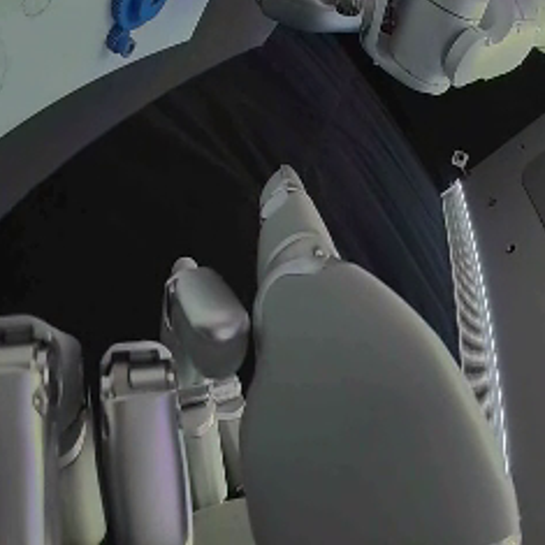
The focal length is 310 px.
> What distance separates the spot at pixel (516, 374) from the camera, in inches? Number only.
51.9
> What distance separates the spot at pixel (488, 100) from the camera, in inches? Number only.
90.6
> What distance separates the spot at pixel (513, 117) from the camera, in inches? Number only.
89.5
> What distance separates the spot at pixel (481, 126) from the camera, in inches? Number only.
94.2
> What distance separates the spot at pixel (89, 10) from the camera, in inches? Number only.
7.4
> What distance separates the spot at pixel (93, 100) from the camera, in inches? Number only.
12.1
